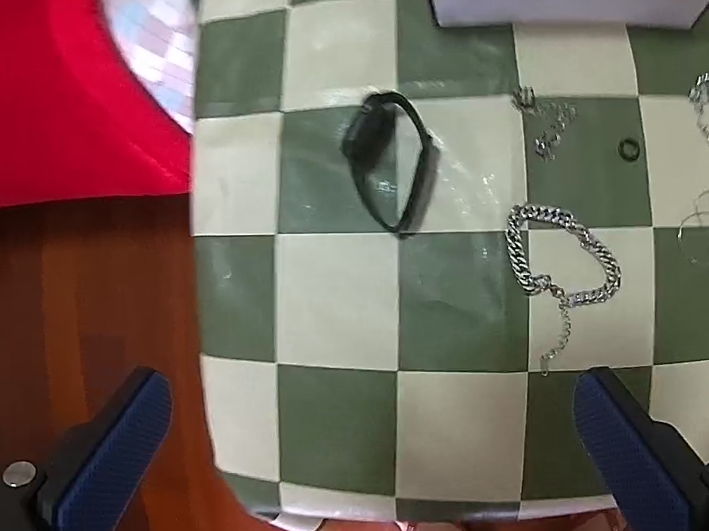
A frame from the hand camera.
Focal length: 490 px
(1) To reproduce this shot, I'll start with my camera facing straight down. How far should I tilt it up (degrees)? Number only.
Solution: 15
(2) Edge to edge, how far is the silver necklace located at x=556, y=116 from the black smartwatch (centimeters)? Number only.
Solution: 5
